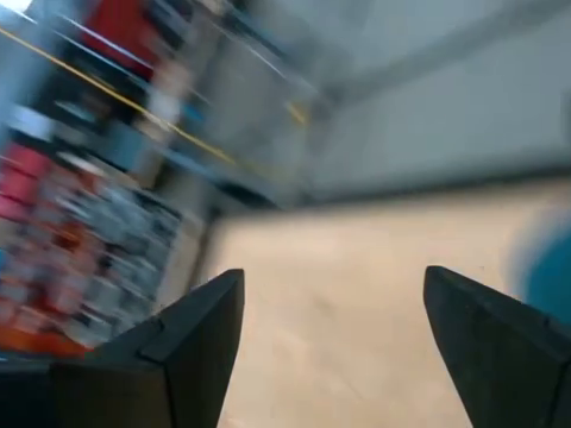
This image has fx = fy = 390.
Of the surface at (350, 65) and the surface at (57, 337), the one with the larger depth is the surface at (350, 65).
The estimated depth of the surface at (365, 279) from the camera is 0.4 meters.
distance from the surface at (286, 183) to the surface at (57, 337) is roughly 1.6 meters
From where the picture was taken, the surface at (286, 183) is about 2.6 meters away.
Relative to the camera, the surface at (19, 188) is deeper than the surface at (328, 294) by 1.6 meters.
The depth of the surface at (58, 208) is 2.1 meters.
